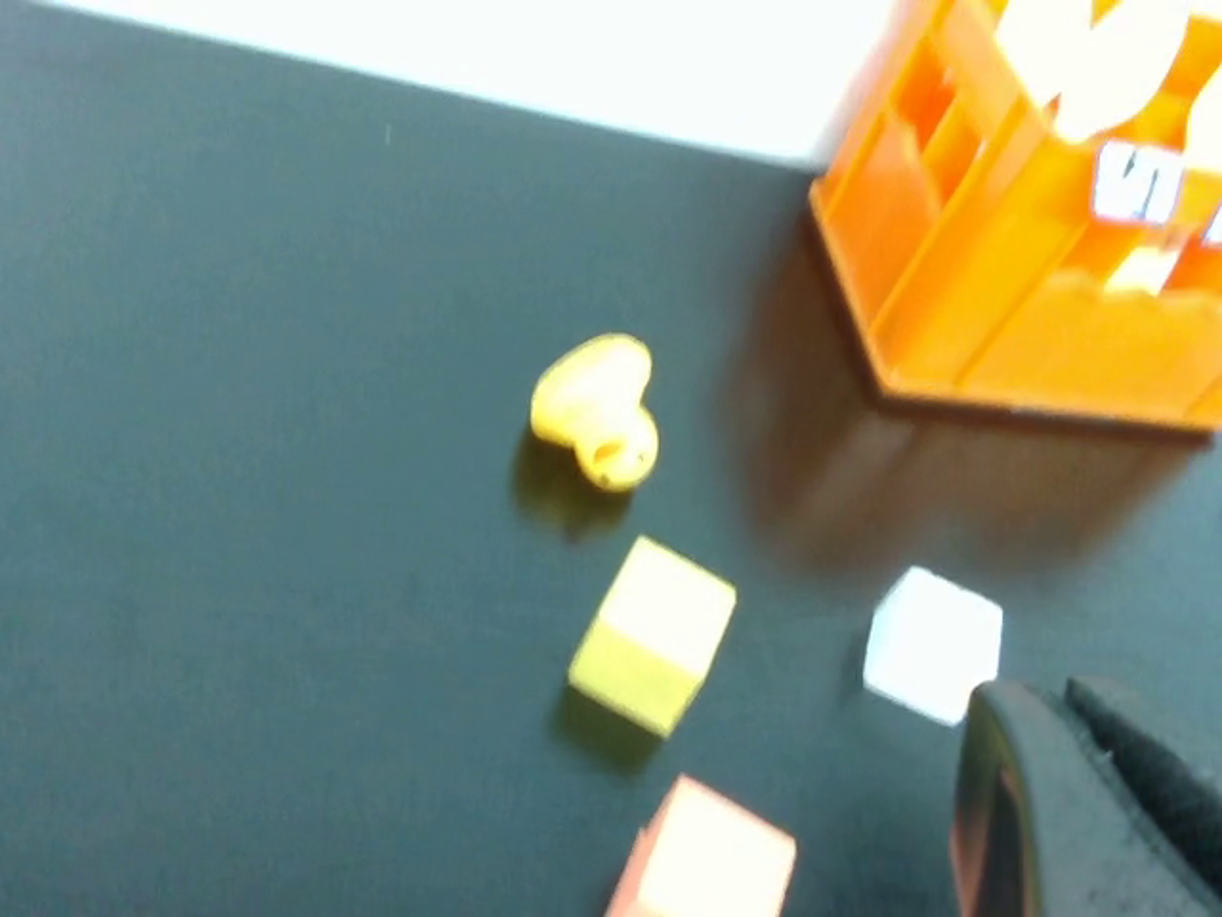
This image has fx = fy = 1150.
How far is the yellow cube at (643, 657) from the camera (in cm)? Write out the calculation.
Real size: about 5.3 cm
Endpoints: (616, 710), (693, 565)
Size in the image = sqrt((693 - 616)^2 + (710 - 565)^2) = 164 px
Distance from the camera = focal length * real size / size in the image = 1150 * 5.3 / 164 = 37.2 cm
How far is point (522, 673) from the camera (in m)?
0.370
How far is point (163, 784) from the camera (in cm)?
31.5
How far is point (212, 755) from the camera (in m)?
0.324
